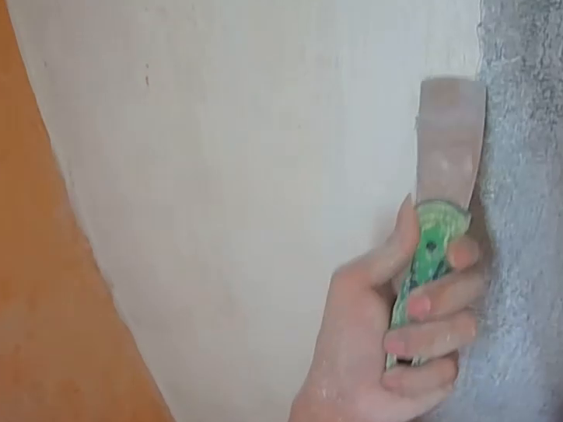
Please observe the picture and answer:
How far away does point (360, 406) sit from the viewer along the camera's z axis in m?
0.243

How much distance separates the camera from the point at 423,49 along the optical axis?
0.873 feet

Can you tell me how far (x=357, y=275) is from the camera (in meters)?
0.252

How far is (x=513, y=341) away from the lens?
37.6 centimetres

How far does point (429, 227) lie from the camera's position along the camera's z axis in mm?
258

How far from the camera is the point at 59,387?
0.401 metres

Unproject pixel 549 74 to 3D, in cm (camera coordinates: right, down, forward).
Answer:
(15.8, -8.8, 24.8)

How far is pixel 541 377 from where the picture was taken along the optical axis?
1.290ft

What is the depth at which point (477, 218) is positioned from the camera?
0.325 metres

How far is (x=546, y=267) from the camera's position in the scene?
0.326 meters
